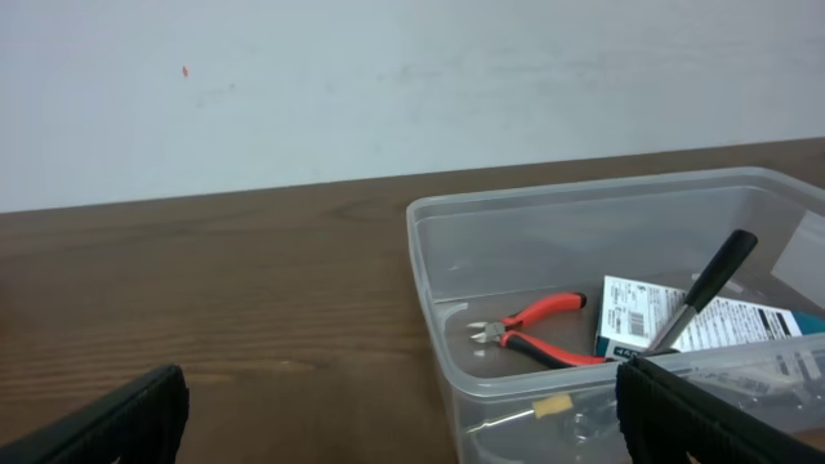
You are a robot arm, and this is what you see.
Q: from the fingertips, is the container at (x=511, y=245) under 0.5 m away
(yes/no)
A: yes
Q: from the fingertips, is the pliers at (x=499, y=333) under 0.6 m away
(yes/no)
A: yes
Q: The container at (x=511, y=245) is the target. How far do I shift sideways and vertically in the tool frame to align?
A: right: 0.082 m, then down: 0.097 m
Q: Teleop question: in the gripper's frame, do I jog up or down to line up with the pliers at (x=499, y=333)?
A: down
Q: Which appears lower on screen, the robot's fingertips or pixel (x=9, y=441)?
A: pixel (x=9, y=441)
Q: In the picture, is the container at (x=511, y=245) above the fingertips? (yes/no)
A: yes
